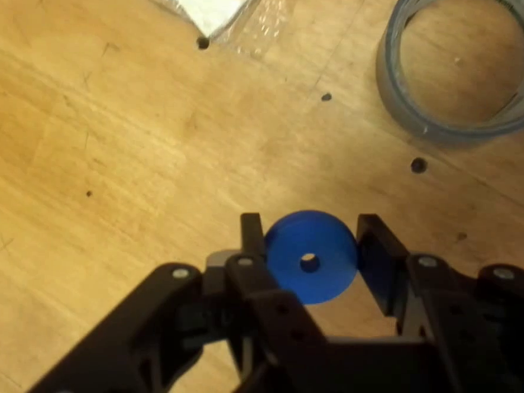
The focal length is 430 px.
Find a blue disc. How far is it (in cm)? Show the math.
Position in the image: (311, 244)
Edge pixels: (286, 215), (339, 294)
Apparent size = sqrt((339 - 286)**2 + (294 - 215)**2) = 95 px
True size ~ 3.6 cm
Depth = focal length * true size / apparent size = 430 * 3.6 / 95 = 16.3 cm
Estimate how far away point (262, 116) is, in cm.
28.3
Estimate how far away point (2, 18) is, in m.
0.322
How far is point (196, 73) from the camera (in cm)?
29.2
